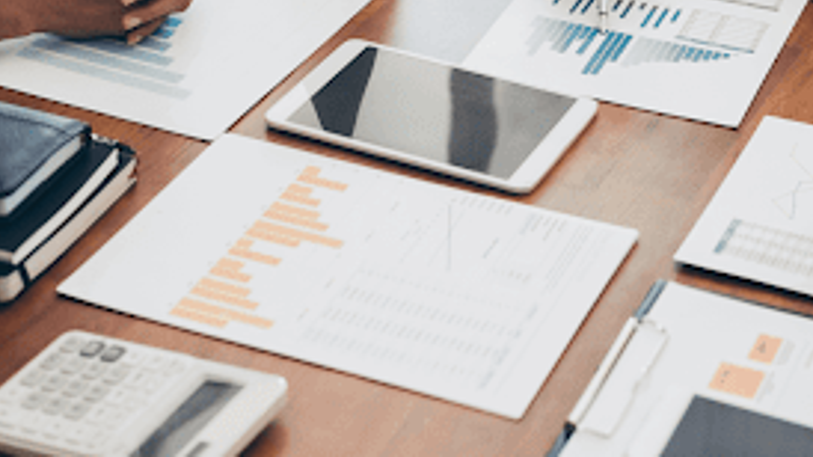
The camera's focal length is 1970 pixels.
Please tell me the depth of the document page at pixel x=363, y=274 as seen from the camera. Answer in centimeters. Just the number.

122.1

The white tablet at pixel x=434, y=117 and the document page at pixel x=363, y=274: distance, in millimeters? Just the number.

160

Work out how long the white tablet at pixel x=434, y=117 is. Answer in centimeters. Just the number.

19.7

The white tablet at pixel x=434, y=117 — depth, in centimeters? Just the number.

134.6

